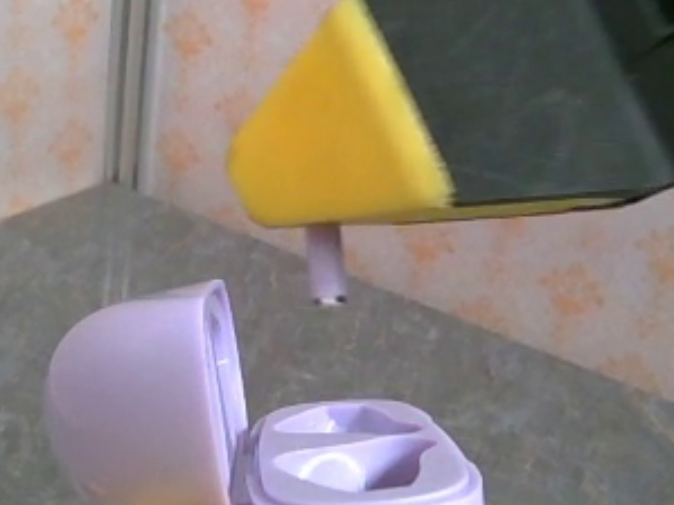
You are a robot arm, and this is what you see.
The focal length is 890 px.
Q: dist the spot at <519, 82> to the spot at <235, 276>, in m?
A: Close to 0.656 m.
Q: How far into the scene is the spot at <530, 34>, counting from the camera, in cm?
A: Approximately 12.8 cm.
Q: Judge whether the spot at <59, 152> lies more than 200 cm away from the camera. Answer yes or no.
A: no
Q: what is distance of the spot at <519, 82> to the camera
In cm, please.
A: Somewhere near 12.8 cm.
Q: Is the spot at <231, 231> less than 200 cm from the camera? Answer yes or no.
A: yes
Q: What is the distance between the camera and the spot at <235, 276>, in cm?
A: Maybe 77.3 cm.
